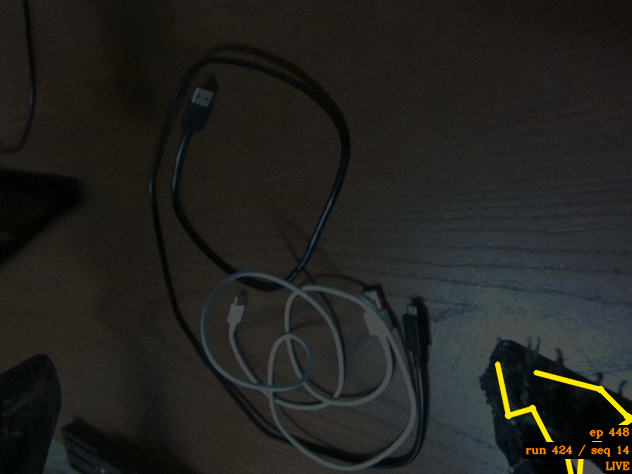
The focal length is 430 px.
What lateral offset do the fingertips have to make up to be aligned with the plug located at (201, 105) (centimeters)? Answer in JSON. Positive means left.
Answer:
{"left_cm": 4.2}
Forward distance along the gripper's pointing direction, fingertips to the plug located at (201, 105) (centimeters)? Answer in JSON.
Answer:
{"answer_cm": 23.0}
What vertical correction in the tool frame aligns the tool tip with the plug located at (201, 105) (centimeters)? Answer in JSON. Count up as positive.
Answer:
{"up_cm": 3.0}
